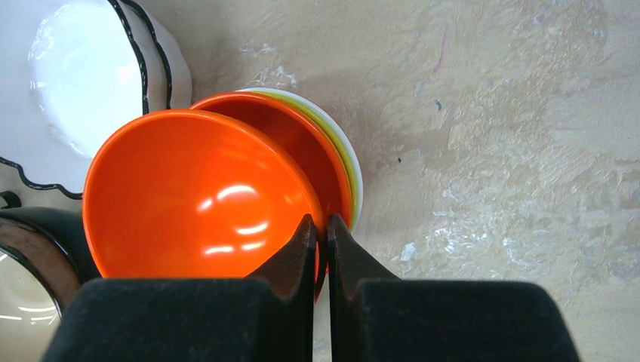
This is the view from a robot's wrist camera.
(1) Which lies at the greater depth: the spot at pixel [553, 127] or the spot at pixel [157, 156]?
Solution: The spot at pixel [553, 127].
(2) For this image, determine the depth of the spot at pixel [418, 247].
Solution: 242mm.
(3) When you look at this picture and think about how far things are from the camera, which would you say is nearer, the spot at pixel [519, 64] or the spot at pixel [219, 231]?
Solution: The spot at pixel [219, 231].
(4) Now find how far the spot at pixel [219, 231] is from the spot at pixel [379, 124].
Solution: 127mm.
(5) Along the viewing direction, how far away is the spot at pixel [379, 124]?
Solution: 228mm.
(6) Say the depth of the spot at pixel [389, 213].
Solution: 240mm.
